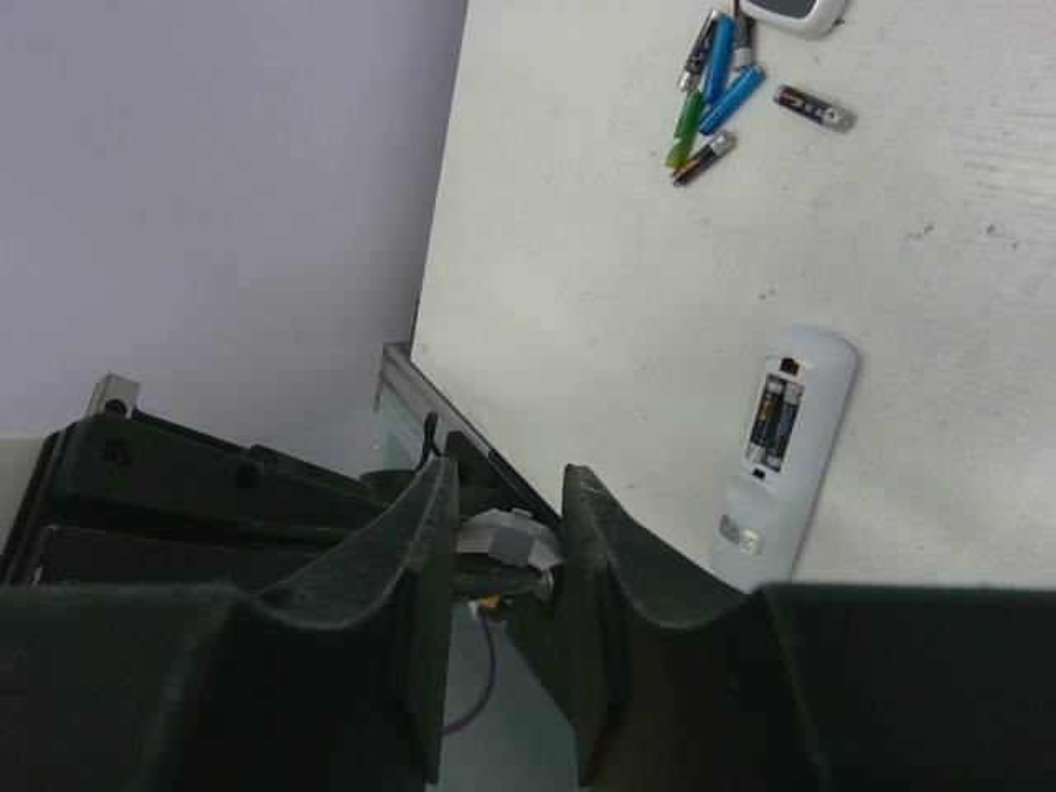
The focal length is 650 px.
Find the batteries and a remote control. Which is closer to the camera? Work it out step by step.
Batteries: pixel (710, 91), depth ≈ 35.6 cm
Remote control: pixel (791, 451), depth ≈ 31.1 cm
Compare the depths: 31.1 < 35.6
Closer to the camera: remote control
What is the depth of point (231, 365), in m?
0.690
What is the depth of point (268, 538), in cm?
17.1
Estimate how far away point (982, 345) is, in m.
0.257
